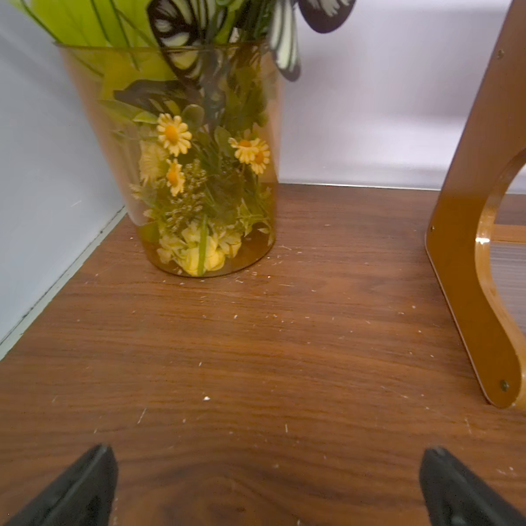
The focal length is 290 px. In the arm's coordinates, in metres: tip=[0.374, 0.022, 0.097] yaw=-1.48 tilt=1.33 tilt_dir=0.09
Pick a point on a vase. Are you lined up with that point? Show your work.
Vase: at (181, 108)
Where the gripper would land, going straight down: below the picture
Gap right in the picture ≈ -0.063 m
Gap up in the picture ≈ 0.183 m
Picture right, in the arm's axes = (cos(yaw), sin(yaw)) = (cos(-1.48), sin(-1.48)) = (0.091, -0.996)
Picture up, in the arm's axes = (-sin(yaw), cos(yaw)) = (0.996, 0.091)
Move = gap right * picture right + gap up * picture up = -0.063 * (0.091, -0.996) + 0.183 * (0.996, 0.091) = (0.177, 0.079) m
New position = tip + move = (0.374, 0.022) + (0.177, 0.079) = (0.551, 0.101) m
Length of the move = sqrt(0.177^2 + 0.079^2) = 0.194 m
Lined up (within 0.02 m)? 0.194 >= 0.02, so no
